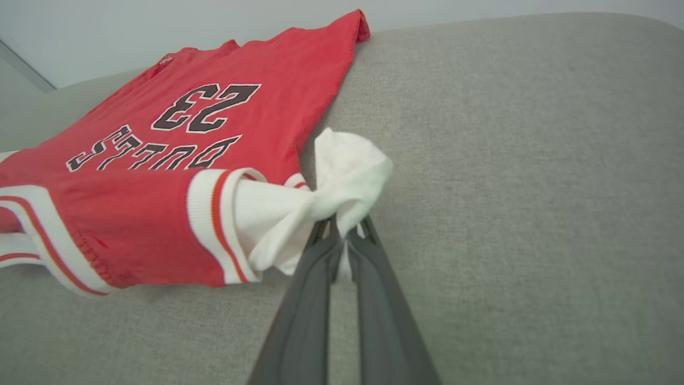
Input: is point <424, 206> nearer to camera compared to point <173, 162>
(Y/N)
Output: Y
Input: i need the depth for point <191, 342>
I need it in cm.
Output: Approx. 14.5 cm
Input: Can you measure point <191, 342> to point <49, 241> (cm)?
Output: Approx. 8.7 cm
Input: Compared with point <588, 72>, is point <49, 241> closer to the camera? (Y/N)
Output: Y
